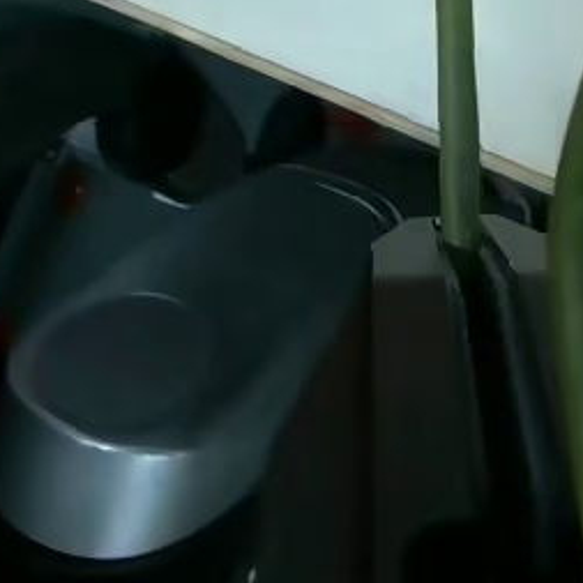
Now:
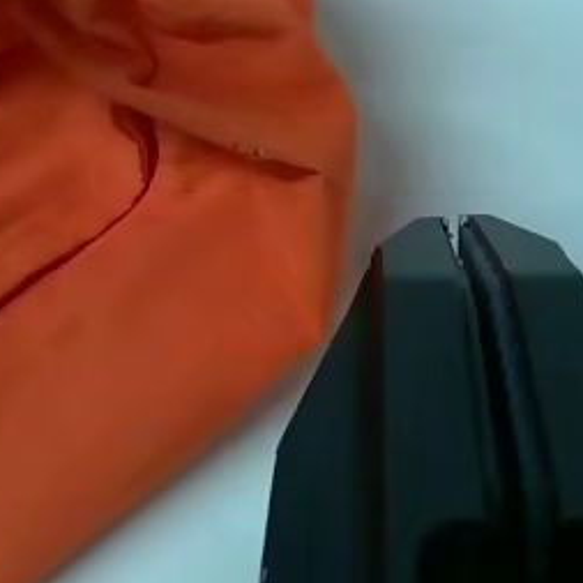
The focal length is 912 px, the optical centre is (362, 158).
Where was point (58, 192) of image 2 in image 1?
out of view
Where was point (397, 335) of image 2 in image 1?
on the gripper
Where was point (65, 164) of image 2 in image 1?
out of view
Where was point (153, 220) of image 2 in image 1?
out of view
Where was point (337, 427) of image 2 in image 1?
on the gripper
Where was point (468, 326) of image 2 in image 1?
on the gripper
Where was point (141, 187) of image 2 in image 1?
out of view
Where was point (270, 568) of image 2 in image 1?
on the gripper
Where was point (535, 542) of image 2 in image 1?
on the gripper
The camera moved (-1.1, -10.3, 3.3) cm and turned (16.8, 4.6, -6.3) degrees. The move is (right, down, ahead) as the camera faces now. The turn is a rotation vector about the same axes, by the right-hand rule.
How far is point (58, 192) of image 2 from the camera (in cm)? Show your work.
Match in image 1: out of view, so can't triangulate
Estimated depth ≈ 17.2 cm
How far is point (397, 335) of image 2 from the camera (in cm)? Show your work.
Match in image 1: it moves with the camera, so can't triangulate
Estimated depth ≈ 7.0 cm
